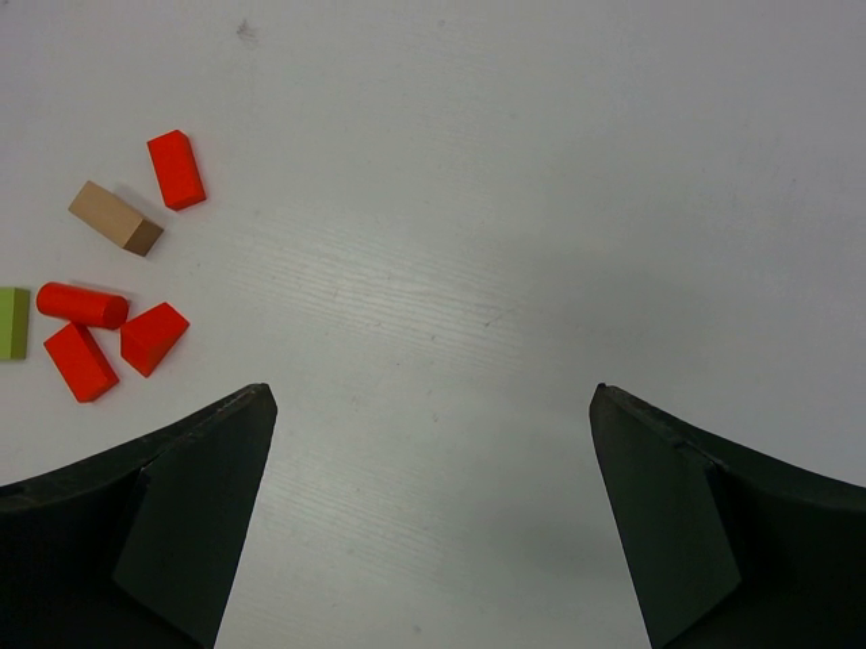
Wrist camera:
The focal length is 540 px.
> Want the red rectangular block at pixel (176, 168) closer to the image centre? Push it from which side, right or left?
Left.
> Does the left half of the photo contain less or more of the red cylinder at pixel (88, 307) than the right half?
More.
